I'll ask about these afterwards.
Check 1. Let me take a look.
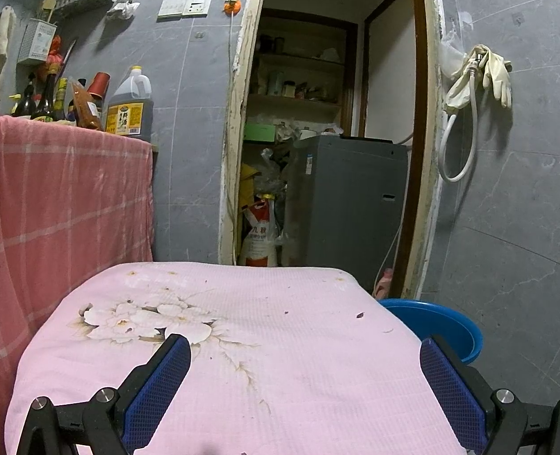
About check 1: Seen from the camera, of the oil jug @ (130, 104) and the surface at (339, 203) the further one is the surface at (339, 203).
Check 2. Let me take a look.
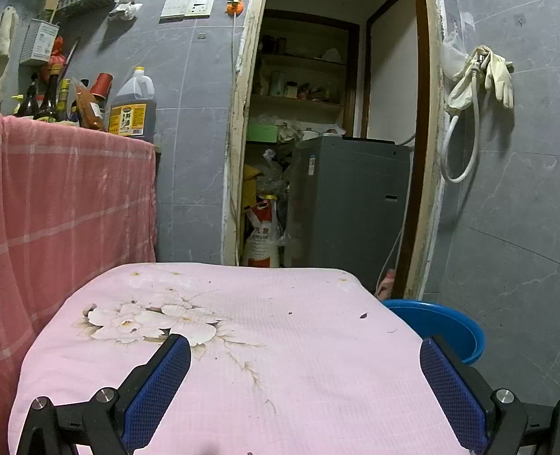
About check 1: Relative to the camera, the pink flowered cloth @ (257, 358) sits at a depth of 223 mm.
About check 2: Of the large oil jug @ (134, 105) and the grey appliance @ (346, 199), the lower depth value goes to the large oil jug.
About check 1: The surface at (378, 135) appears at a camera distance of 1676 mm.
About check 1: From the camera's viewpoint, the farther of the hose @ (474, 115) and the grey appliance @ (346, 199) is the grey appliance.
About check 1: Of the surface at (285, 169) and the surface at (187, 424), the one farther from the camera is the surface at (285, 169).
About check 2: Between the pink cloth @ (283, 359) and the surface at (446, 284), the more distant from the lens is the surface at (446, 284).
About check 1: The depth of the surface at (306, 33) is 1896 mm.
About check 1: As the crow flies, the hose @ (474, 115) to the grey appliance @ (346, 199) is 699 mm.
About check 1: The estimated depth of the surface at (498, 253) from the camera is 679 mm.
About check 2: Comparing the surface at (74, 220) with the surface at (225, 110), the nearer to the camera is the surface at (74, 220).
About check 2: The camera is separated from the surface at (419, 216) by 963 mm.
